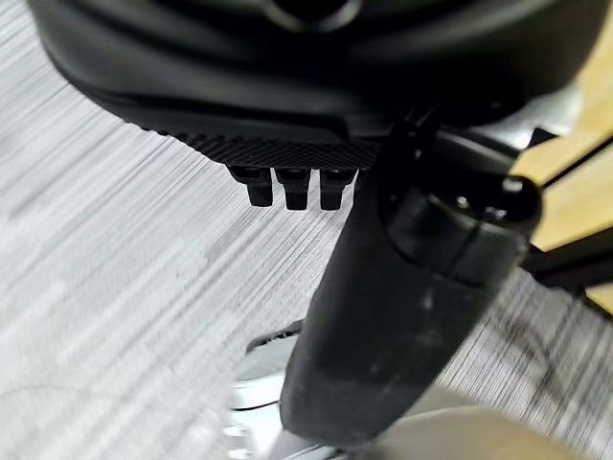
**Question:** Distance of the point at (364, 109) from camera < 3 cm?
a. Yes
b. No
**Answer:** b

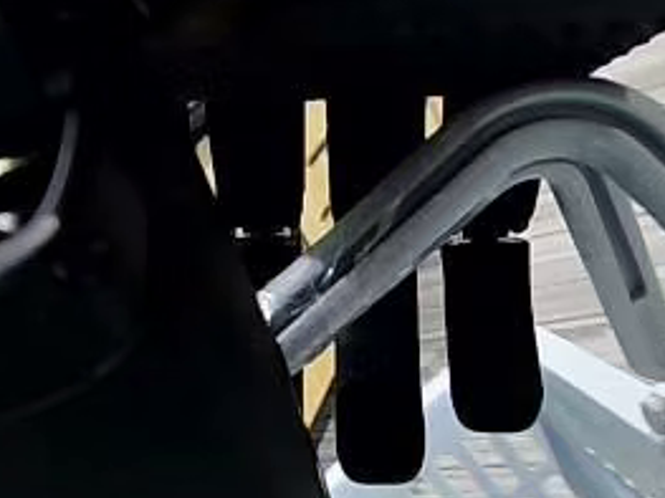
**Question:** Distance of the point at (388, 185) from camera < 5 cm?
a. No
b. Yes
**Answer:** a

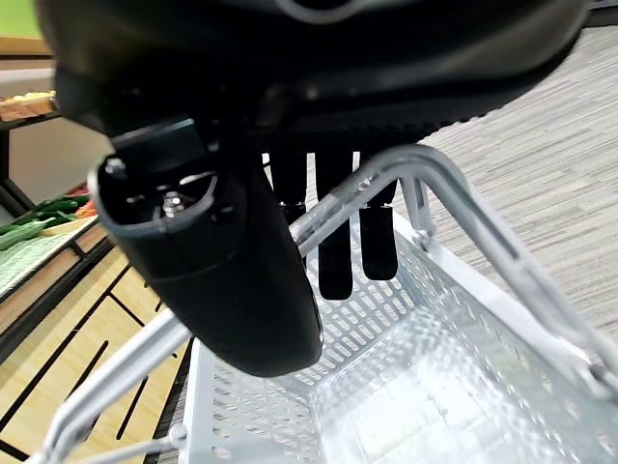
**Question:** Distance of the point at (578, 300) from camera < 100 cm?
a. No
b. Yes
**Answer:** b

